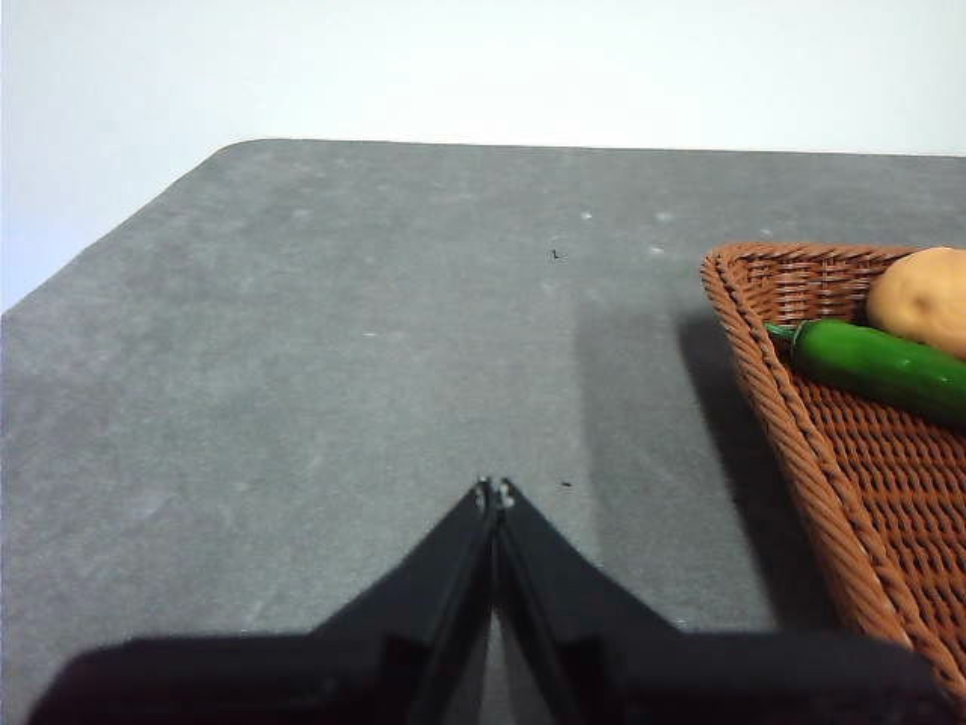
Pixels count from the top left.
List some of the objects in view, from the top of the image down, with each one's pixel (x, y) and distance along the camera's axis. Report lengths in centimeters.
tan potato: [921, 296], 32.5 cm
green cucumber: [870, 363], 31.0 cm
brown wicker basket: [879, 491], 27.7 cm

